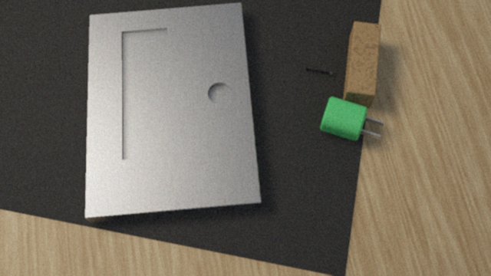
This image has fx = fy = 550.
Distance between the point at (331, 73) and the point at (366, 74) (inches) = 1.5
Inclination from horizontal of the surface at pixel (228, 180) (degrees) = 0
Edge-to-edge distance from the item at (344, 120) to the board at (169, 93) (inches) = 2.2
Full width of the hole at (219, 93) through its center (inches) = 0.8
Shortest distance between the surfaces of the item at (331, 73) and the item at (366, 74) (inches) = 0.5
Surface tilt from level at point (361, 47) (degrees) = 0
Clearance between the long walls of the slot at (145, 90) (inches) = 1.6
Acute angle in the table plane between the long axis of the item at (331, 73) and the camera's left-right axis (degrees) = 12
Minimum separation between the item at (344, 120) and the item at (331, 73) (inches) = 1.2
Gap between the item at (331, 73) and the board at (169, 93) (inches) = 2.0
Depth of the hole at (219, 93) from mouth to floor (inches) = 0.2
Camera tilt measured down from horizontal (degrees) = 69
